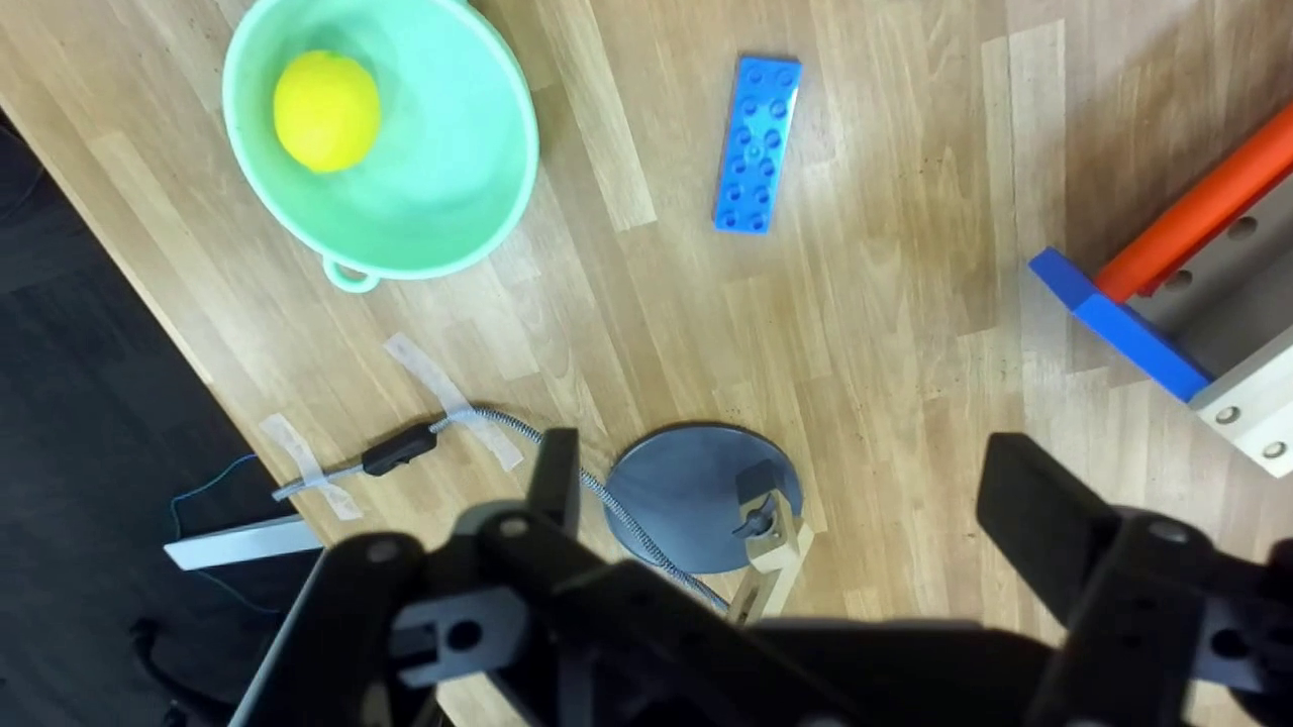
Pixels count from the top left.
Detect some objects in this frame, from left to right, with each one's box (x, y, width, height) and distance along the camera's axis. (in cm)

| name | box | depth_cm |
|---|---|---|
| mint green bowl | [222, 0, 316, 293] | 42.7 |
| yellow ball | [274, 50, 107, 124] | 37.4 |
| blue toy brick | [714, 57, 88, 177] | 39.4 |
| blue toy brick | [1029, 248, 181, 154] | 36.3 |
| wooden toy toolbox | [1030, 106, 263, 371] | 44.0 |

